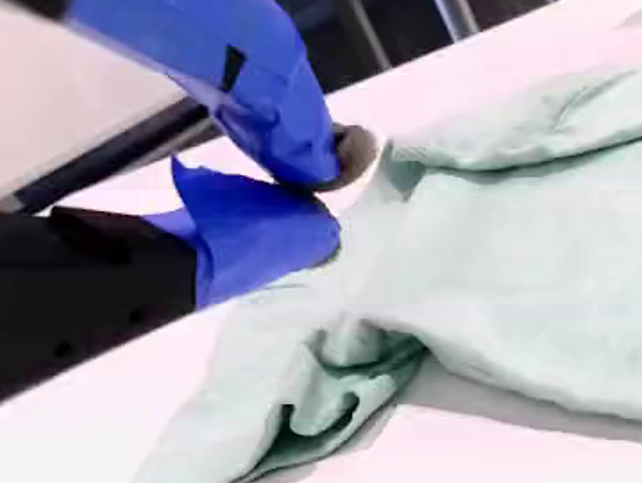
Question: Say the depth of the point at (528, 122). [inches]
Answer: 9.0 inches from the camera.

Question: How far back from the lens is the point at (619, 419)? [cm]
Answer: About 11.8 centimetres.

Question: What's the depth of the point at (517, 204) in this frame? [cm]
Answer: The point at (517, 204) sits about 20.3 centimetres away.

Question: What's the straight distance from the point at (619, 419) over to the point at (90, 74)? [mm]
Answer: Just about 1032 millimetres.

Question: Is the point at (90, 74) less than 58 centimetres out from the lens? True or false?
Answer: False

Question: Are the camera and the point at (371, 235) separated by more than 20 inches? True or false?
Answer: False

